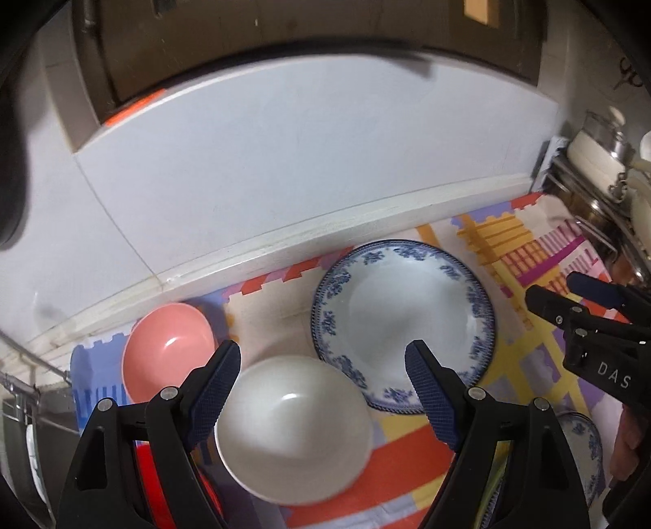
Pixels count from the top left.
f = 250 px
[INFO] the surface at (142, 200) depth from viewpoint: 190 millimeters.
[INFO] lens-to-surface at (424, 81) distance: 189 millimeters.
[INFO] camera depth of the surface at (240, 196): 235 millimeters.
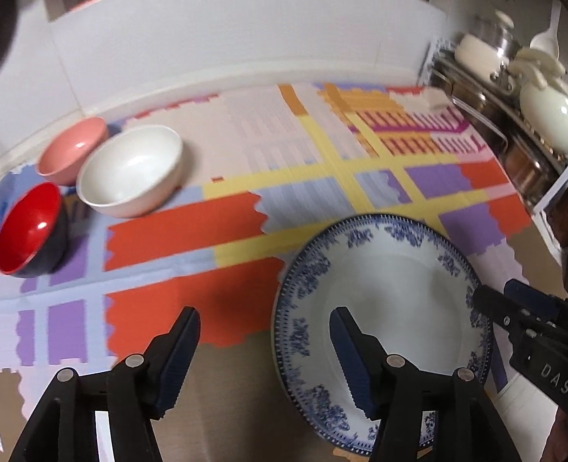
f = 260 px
[INFO] the surface at (202, 140) depth from viewpoint: 322 millimeters.
[INFO] lens-to-surface at (261, 343) distance: 192 millimeters.
[INFO] camera depth of the surface at (261, 217): 260 millimeters.
